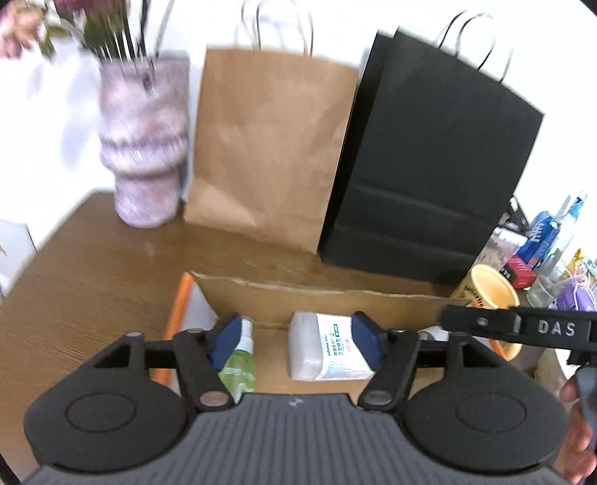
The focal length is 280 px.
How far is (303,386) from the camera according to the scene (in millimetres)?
246

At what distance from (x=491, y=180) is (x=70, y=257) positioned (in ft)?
1.947

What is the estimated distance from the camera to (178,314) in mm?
201

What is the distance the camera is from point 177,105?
0.292 meters

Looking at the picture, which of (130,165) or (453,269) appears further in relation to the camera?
(453,269)

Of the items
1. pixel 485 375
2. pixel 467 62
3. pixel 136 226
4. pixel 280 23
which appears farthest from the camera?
pixel 136 226

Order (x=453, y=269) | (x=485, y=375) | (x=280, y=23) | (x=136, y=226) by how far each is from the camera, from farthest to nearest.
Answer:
(x=453, y=269) → (x=136, y=226) → (x=280, y=23) → (x=485, y=375)

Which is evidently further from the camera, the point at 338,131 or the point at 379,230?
the point at 379,230

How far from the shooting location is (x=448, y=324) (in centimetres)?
15.1

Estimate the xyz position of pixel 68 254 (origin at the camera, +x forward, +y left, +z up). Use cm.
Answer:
(29.4, 32.1, -0.8)

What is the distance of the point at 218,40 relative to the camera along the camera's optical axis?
299mm

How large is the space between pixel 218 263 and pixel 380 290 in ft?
0.748

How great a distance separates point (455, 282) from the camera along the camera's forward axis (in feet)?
1.375

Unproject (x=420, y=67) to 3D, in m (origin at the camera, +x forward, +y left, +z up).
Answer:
(0.238, -0.136, 0.201)

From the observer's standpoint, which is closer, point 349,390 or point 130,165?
point 349,390

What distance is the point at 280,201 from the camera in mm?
375

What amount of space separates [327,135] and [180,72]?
20.2 cm

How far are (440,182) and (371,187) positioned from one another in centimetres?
9.4

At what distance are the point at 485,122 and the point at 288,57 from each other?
0.259 meters

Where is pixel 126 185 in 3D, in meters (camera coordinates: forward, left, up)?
(0.328, 0.238, 0.089)

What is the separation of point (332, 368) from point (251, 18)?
43.5 cm

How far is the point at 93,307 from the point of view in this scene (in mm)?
252

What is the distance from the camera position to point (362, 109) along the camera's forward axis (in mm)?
297
